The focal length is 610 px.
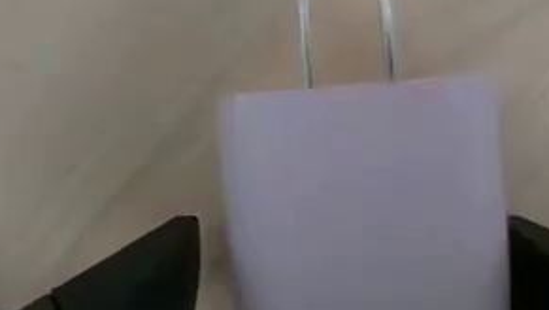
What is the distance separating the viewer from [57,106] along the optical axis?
0.373 ft

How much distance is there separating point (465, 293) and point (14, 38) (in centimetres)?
9.0

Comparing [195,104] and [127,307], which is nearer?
[127,307]

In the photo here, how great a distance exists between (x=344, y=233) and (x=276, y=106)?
21 millimetres

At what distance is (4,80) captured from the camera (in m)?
0.114

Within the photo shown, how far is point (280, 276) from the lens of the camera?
3.50 inches

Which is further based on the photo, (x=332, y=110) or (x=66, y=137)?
(x=66, y=137)

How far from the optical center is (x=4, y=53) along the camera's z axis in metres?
0.114

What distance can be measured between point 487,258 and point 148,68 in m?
0.066

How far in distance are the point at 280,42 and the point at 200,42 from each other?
0.047ft

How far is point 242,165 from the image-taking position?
0.292 feet

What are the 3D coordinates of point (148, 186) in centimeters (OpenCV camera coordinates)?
(-2.3, 0.6, 11.3)

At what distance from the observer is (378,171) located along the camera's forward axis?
87 millimetres

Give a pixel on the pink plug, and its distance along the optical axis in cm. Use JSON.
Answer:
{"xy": [363, 227], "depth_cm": 8.8}

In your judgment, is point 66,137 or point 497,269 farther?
point 66,137

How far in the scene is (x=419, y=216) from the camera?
87mm

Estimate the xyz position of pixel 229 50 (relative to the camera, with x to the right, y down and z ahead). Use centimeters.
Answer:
(-0.8, -1.9, 11.0)

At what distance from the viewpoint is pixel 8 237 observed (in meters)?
0.116
